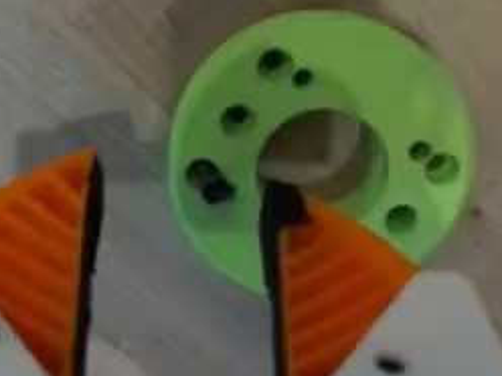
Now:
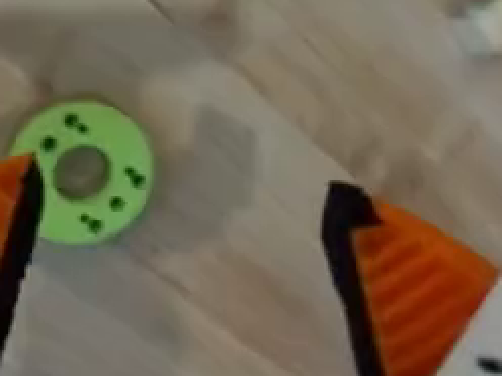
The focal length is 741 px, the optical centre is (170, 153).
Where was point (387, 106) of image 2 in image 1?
out of view
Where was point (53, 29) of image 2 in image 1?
out of view
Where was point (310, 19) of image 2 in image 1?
out of view
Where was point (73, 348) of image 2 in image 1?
out of view
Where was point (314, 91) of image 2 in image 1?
out of view
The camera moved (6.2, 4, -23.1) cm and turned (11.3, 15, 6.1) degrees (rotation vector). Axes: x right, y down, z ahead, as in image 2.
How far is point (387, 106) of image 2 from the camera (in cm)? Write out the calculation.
Match in image 1: out of view, so can't triangulate
Depth ≈ 51.4 cm
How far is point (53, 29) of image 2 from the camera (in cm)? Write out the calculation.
Match in image 1: out of view, so can't triangulate
Depth ≈ 45.2 cm
